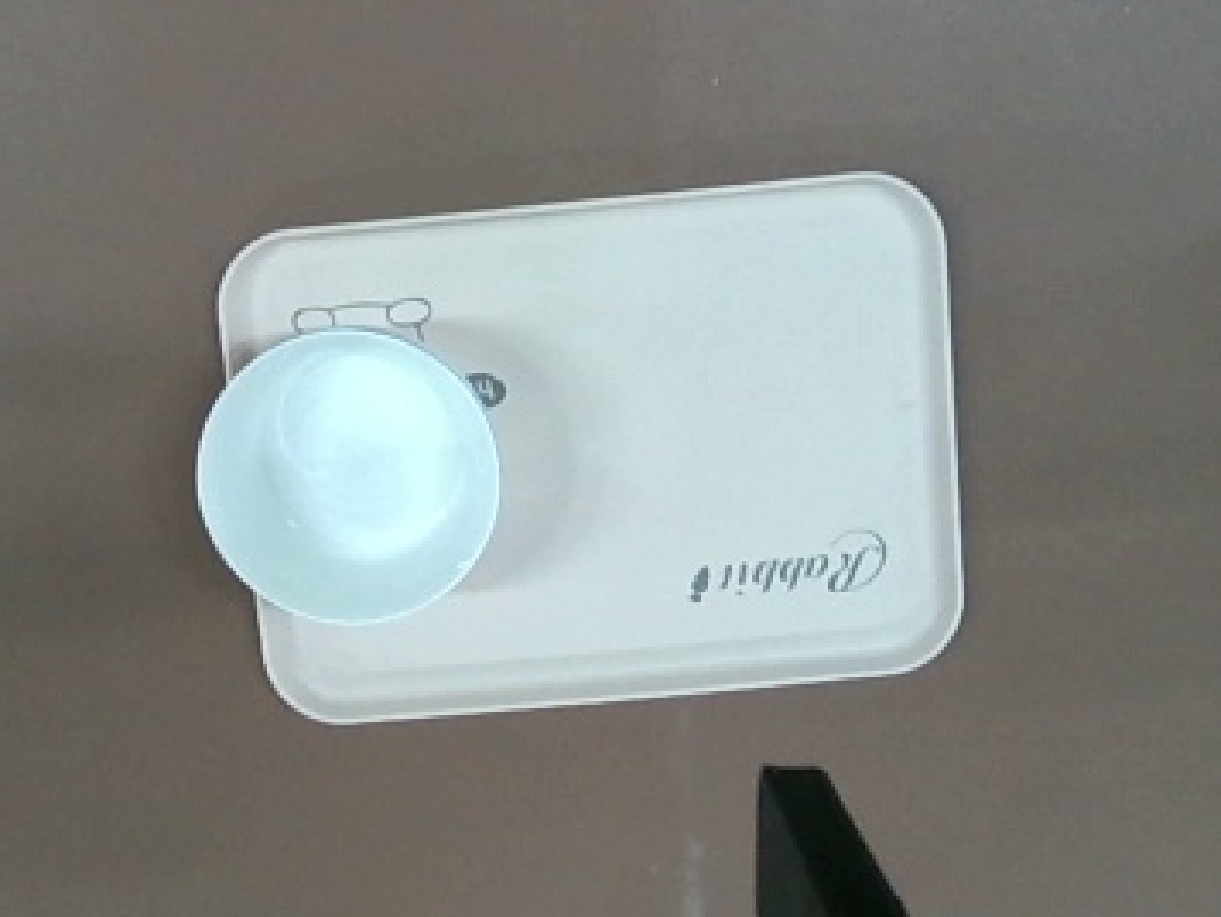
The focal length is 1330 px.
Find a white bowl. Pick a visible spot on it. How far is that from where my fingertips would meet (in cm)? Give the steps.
Where the fingertips would meet: pixel (372, 796), depth ≈ 16.4 cm
White bowl: pixel (350, 449), depth ≈ 56.0 cm
Forward = object depth − fingertip depth = 56.0 − 16.4 = 39.6 cm
Right of the fingertips ≈ -3.4 cm
Down from the fingertips ≈ 0.3 cm
Distance = √(forward² + right² + down²) = √(39.6² + (-3.4)² + 0.3²) = 39.7 cm
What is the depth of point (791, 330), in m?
0.56
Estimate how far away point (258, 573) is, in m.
0.53
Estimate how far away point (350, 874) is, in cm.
60.3
